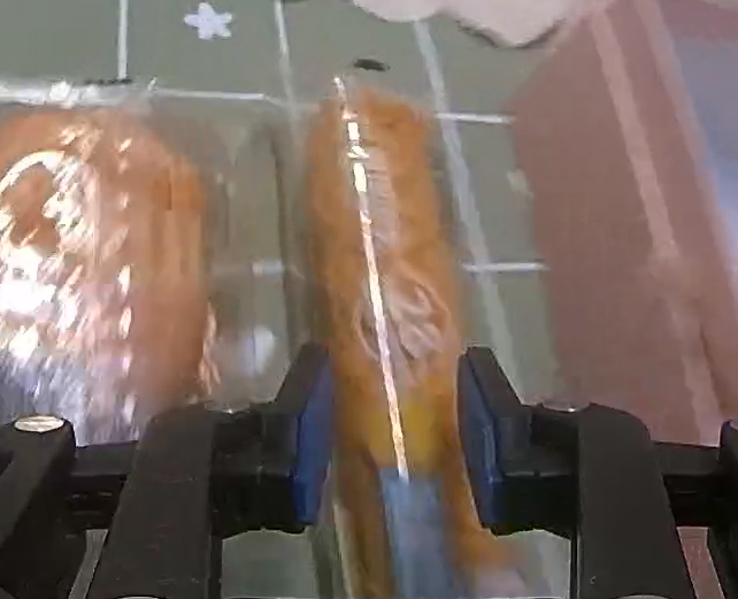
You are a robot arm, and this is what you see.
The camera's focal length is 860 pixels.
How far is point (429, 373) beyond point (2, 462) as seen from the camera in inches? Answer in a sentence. The extra depth of point (429, 373) over point (2, 462) is 3.4 inches.
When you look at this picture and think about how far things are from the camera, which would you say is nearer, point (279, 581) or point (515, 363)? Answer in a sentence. Of point (279, 581) and point (515, 363), the one in front from the camera's view is point (279, 581).
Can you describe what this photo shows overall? A two-fingered black gripper reaches over a green surface with a pattern of white lines. Between its fingers is a long orange item in shiny clear wrapping, with another wrapped orange item to the left. A large pink object is on the right.
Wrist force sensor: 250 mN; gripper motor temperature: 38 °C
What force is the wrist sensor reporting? The wrist force sensor reads 250 mN.
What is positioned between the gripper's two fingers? A long orange item in clear wrapping
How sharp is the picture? Somewhat blurry, with bright glare
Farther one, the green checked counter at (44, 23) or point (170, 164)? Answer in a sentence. Out of the green checked counter at (44, 23) and point (170, 164), the one further from the camera is the green checked counter at (44, 23).
